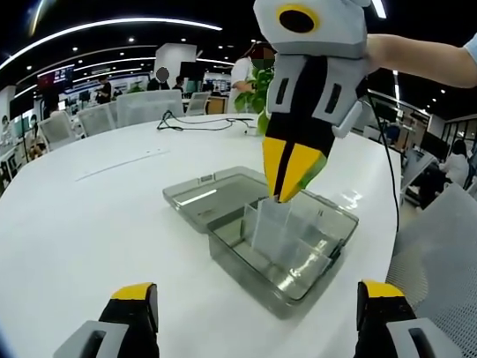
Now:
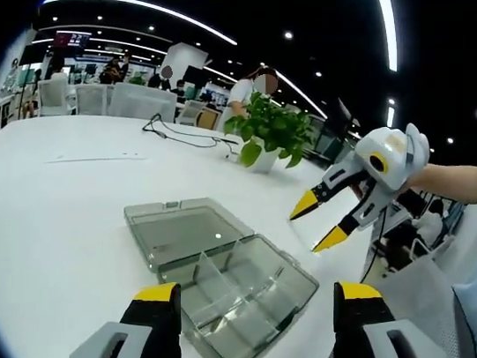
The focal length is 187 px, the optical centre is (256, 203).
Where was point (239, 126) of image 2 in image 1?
[249, 100]
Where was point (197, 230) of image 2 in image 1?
[235, 193]
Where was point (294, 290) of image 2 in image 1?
[336, 227]
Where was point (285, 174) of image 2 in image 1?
hidden
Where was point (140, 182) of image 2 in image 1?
[170, 169]
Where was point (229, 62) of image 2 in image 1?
[220, 47]
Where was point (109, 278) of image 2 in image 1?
[161, 252]
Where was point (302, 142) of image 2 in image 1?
hidden
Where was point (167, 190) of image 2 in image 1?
[197, 170]
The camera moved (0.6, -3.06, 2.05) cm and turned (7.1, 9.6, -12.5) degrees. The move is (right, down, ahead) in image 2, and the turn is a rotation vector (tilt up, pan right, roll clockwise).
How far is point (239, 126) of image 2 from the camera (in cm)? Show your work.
Same point in image 1: (249, 100)
Lens distortion: too large to triangulate
Estimated depth ≈ 63.0 cm
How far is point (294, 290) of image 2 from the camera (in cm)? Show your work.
Same point in image 1: (336, 227)
Lens distortion: too large to triangulate
Estimated depth ≈ 23.3 cm
